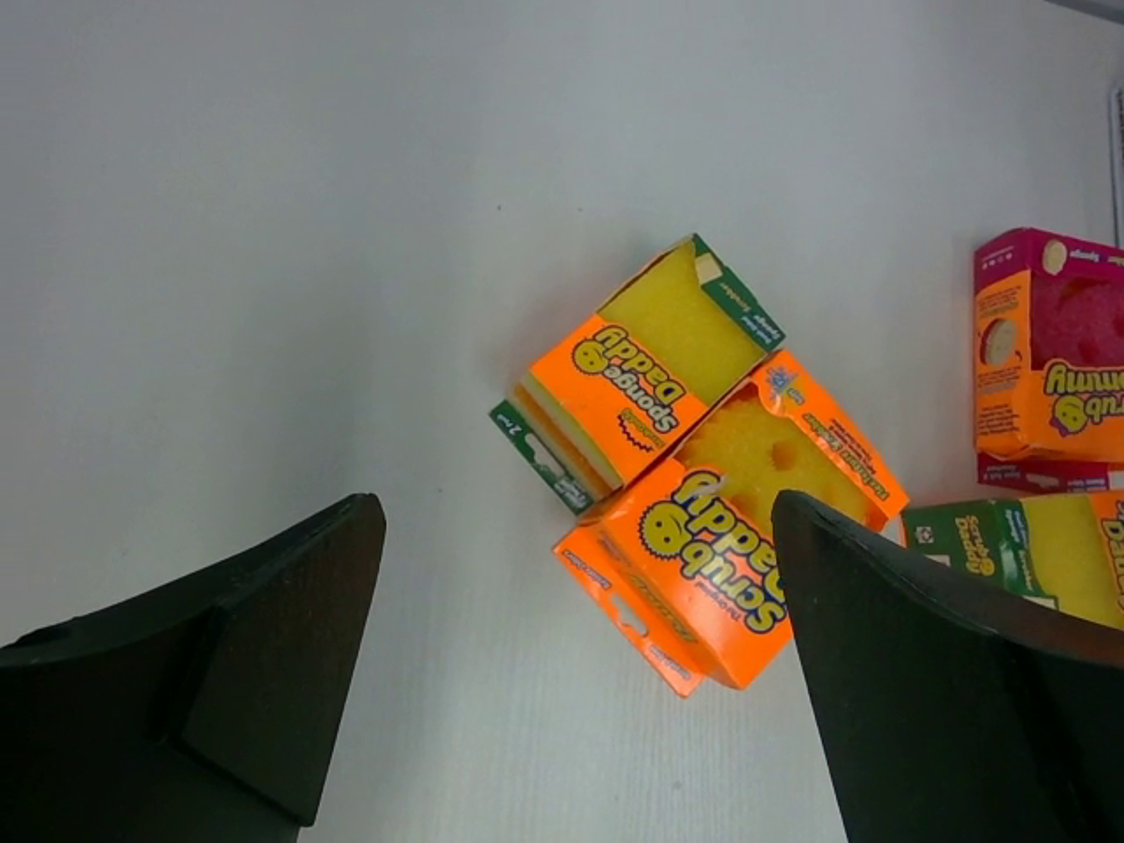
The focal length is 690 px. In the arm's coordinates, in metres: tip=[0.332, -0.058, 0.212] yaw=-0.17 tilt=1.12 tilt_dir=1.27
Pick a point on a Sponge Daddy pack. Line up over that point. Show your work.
Sponge Daddy pack: pixel (677, 557)
Where the gripper would land: (473, 553)
Gap right in the picture ≈ 0.088 m
Gap up in the picture ≈ -0.003 m
Picture right, in the arm's axes = (cos(yaw), sin(yaw)) = (cos(-0.17), sin(-0.17)) = (0.986, -0.169)
Picture up, in the arm's axes = (-sin(yaw), cos(yaw)) = (0.169, 0.986)
Move = gap right × picture right + gap up × picture up = 0.088 × (0.986, -0.169) + (-0.003) × (0.169, 0.986) = (0.086, -0.018) m
Target = tip + move = (0.332, -0.058) + (0.086, -0.018) = (0.418, -0.076) m
Length of the move = √(0.086² + (-0.018)²) = 0.088 m
Lined up already (within 0.02 m)? 0.088 ≥ 0.02, so no
